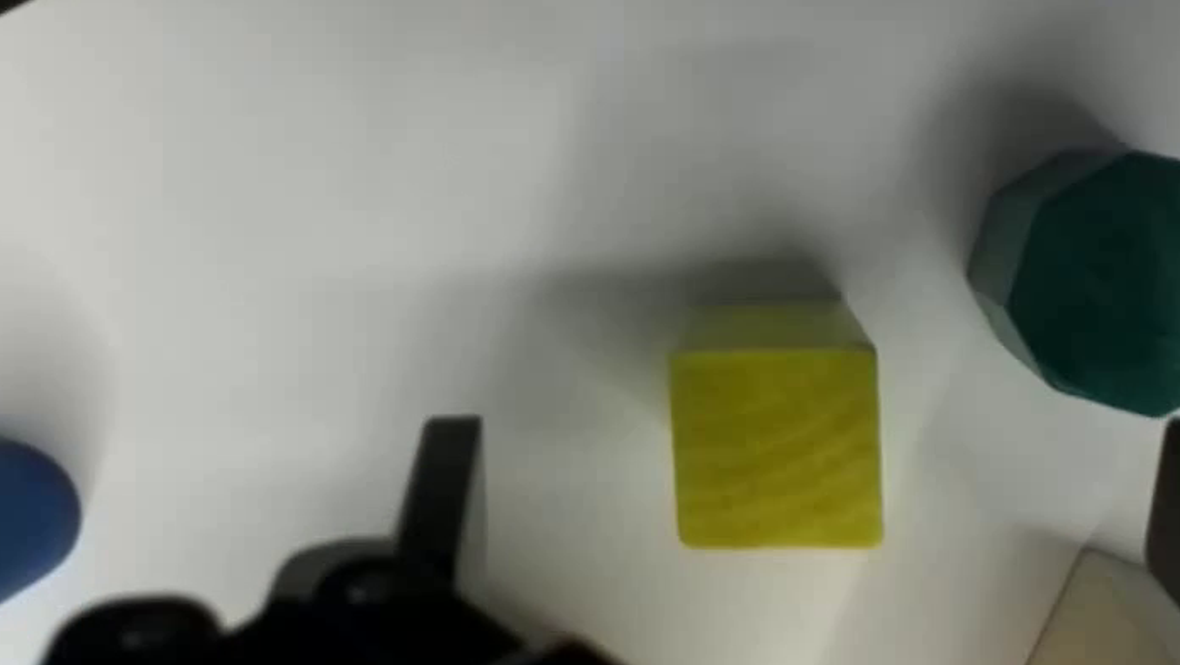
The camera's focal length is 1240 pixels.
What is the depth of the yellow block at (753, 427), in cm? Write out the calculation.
Real size ≈ 3.0 cm
Endpoints: (672, 430), (878, 424)
Size in the image = √((878 − 672)² + (430 − 424)²) = 206 px
Depth = focal length × real size ÷ size in the image = 1240 × 3.0 ÷ 206 = 18.1 cm
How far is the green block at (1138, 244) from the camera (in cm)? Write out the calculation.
Real size ≈ 3.8 cm
Endpoints: (1093, 399), (1164, 158)
Size in the image = √((1164 − 1093)² + (399 − 158)²) = 251 px
Depth = focal length × real size ÷ size in the image = 1240 × 3.8 ÷ 251 = 18.8 cm
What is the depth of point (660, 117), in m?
0.23
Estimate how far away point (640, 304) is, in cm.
23.7
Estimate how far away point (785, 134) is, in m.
0.23
